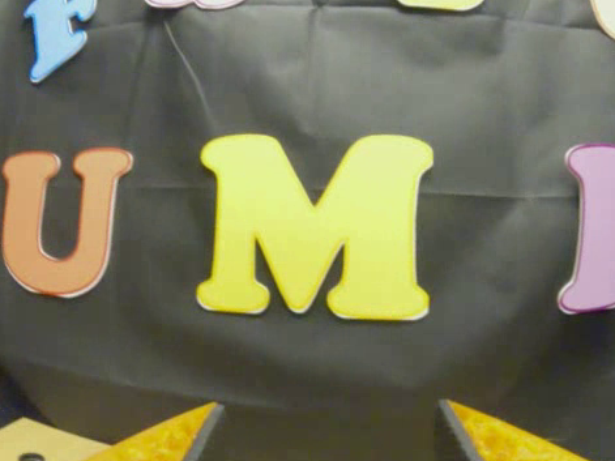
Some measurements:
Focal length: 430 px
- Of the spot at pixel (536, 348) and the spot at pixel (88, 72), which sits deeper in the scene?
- The spot at pixel (88, 72) is deeper.
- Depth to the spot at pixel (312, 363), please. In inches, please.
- 23 inches or so.
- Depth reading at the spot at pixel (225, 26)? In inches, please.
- Somewhere near 25 inches.
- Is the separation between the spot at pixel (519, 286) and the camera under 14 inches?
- No
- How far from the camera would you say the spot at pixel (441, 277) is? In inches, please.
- 23 inches, roughly.
